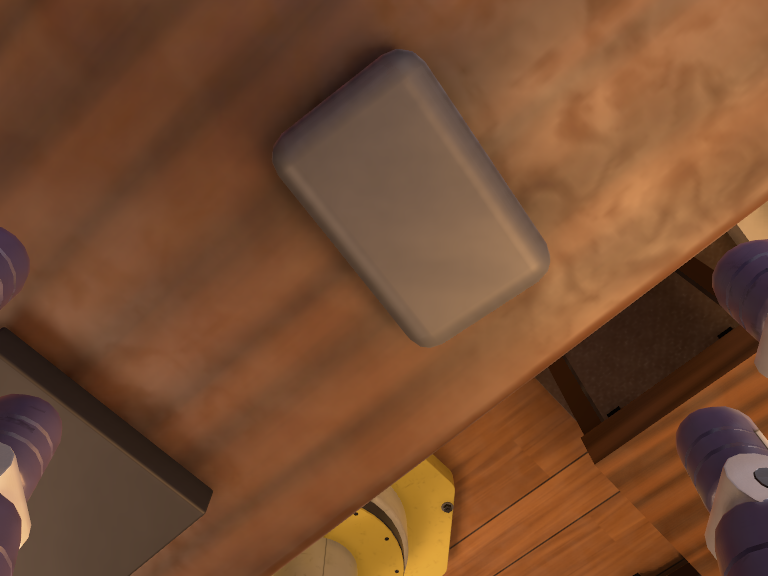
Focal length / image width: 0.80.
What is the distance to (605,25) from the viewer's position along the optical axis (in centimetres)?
30.1

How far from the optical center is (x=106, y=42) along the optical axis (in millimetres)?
302

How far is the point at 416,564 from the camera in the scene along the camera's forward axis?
4.441 ft

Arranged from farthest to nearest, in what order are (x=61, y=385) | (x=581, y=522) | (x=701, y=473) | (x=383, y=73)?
(x=581, y=522) → (x=61, y=385) → (x=383, y=73) → (x=701, y=473)

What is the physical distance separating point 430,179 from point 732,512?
186mm

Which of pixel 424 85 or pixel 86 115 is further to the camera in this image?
pixel 86 115

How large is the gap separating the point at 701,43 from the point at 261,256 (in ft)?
0.816

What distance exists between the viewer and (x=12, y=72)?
1.005ft

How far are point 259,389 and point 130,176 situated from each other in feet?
0.463

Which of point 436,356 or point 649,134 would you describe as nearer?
point 649,134

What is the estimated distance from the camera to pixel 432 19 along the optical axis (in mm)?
300

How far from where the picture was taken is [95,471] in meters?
0.367

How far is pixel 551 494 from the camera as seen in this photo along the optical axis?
1.346 meters

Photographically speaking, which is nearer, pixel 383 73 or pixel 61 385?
pixel 383 73

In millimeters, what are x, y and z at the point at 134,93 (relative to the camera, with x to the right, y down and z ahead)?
(-125, -97, 311)

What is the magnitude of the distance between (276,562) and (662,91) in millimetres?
373

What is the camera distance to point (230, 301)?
1.155 ft

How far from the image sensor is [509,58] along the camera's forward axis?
0.306 meters

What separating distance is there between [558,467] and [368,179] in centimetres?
117.3

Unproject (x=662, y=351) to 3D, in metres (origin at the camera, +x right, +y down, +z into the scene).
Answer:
(0.544, 0.124, 1.212)

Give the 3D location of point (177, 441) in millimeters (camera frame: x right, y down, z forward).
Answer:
(-128, 95, 386)

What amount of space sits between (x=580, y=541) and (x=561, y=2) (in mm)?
1352

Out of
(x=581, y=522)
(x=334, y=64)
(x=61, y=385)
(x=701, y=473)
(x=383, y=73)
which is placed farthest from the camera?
(x=581, y=522)
